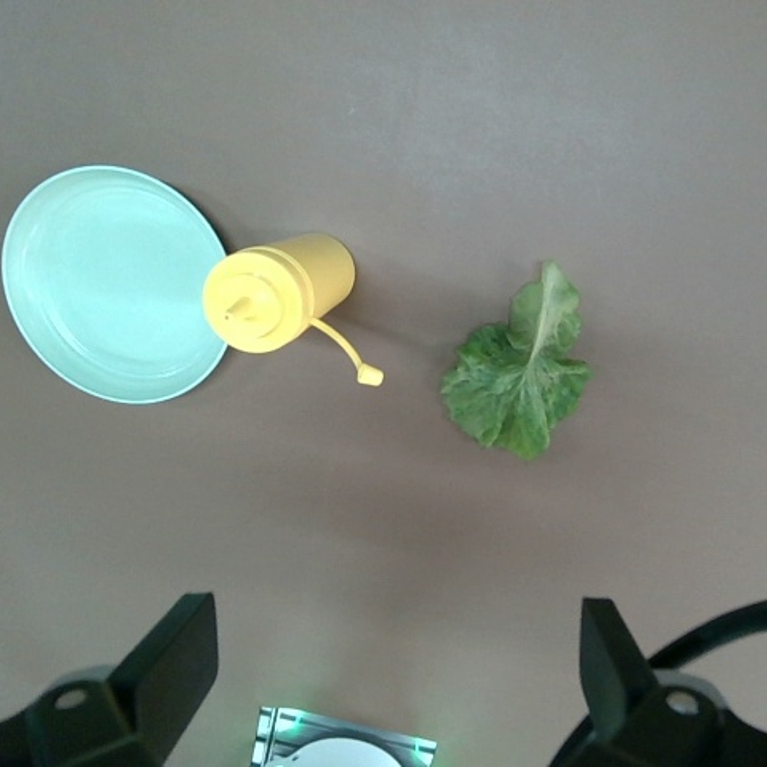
Prompt: What's the left-right separation from the fingertips to the lettuce leaf?
A) right: 73 mm
B) left: 73 mm
Response: A

Prompt: how much up/down does the arm need to go, in the gripper's own frame, to face the lettuce leaf straight on
Response: Up: 19 mm.

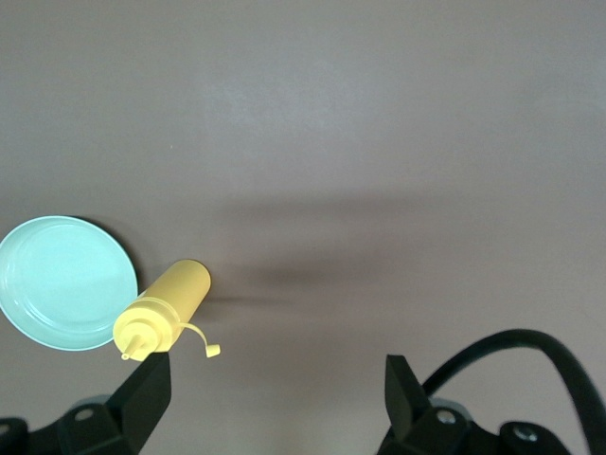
Prompt: What's the left-right separation from the fingertips to the yellow bottle?
A) right: 143 mm
B) left: 143 mm
Response: B

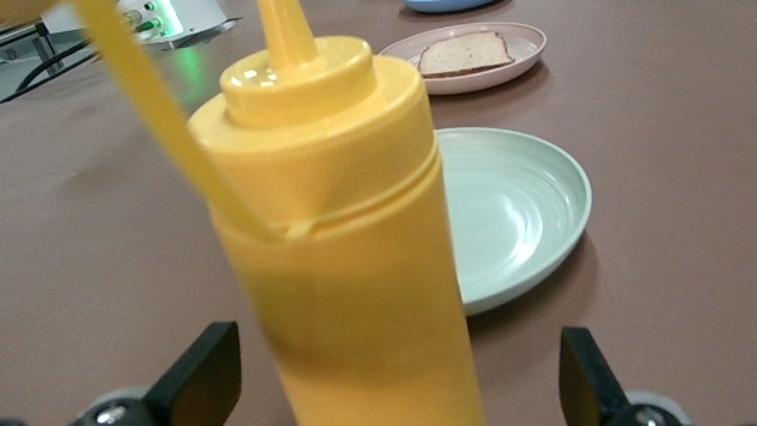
Prompt: What's the left-right separation from the fingertips to the ribbed plastic bottle at (317, 127)?
Response: Left: 16 mm.

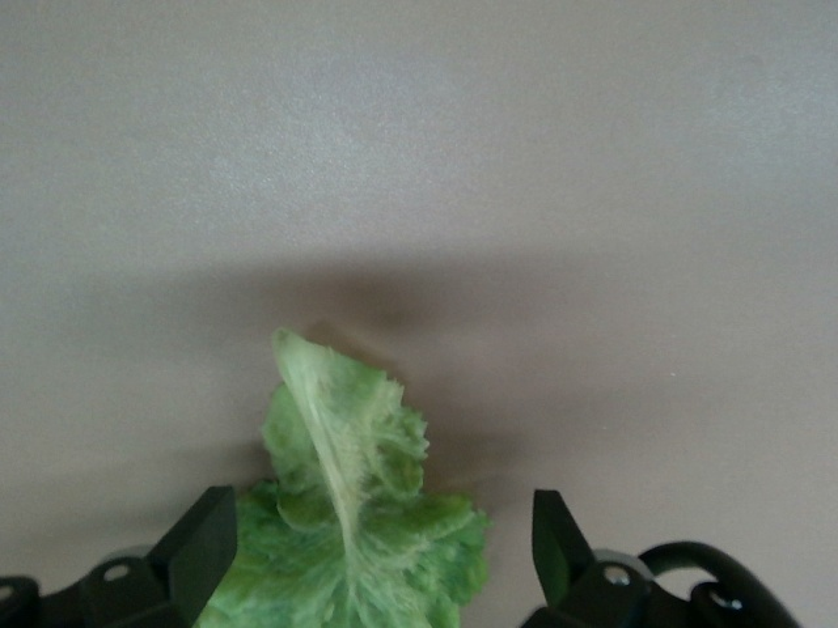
Prompt: What's the left-right separation from the fingertips to the leaf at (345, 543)?
Response: Left: 17 mm.

